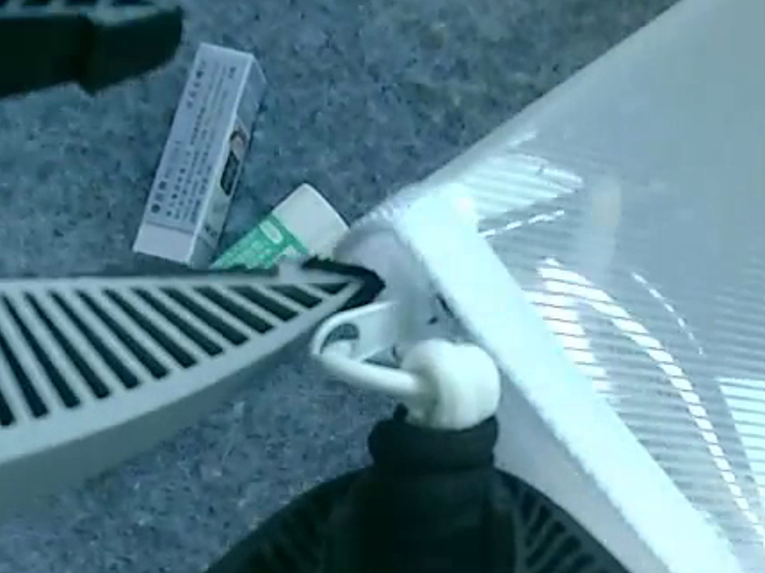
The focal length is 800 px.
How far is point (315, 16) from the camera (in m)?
0.238
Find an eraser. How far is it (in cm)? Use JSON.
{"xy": [201, 153], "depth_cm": 21.5}
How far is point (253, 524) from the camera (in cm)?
21.0
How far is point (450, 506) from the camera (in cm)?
11.5
